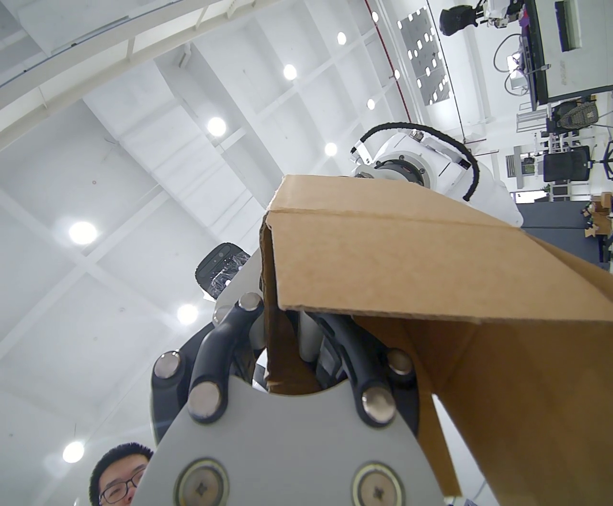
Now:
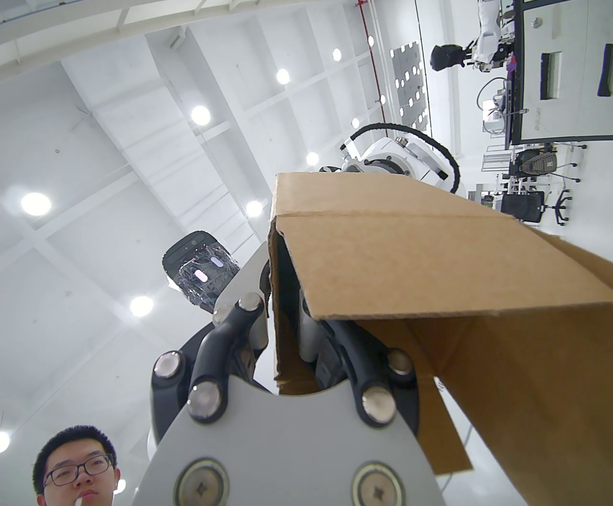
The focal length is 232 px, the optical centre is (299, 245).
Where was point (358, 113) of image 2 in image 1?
[372, 94]
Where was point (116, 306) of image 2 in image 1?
[165, 316]
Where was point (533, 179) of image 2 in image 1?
[575, 133]
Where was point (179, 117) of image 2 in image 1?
[197, 132]
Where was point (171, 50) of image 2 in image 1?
[180, 68]
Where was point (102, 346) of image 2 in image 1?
[158, 353]
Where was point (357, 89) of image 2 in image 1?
[367, 70]
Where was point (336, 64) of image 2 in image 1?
[343, 48]
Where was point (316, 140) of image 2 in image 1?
[332, 129]
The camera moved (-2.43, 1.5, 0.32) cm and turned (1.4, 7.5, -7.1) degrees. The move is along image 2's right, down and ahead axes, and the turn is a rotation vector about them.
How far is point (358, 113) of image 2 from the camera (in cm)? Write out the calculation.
In image 1: (372, 94)
Lens distortion: small
Without the rotation = (372, 94) rotated by (-1.4, -7.5, 7.1) degrees = (356, 115)
Disparity in x = 356 - 358 = -2 px, too small to triangulate
Estimated depth ~ 534.4 cm
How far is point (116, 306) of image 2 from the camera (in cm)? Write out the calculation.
In image 1: (165, 316)
Lens distortion: small
Without the rotation = (165, 316) rotated by (-1.4, -7.5, 7.1) degrees = (110, 308)
Disparity in x = 110 - 116 = -6 px, too small to triangulate
Estimated depth ~ 274.0 cm
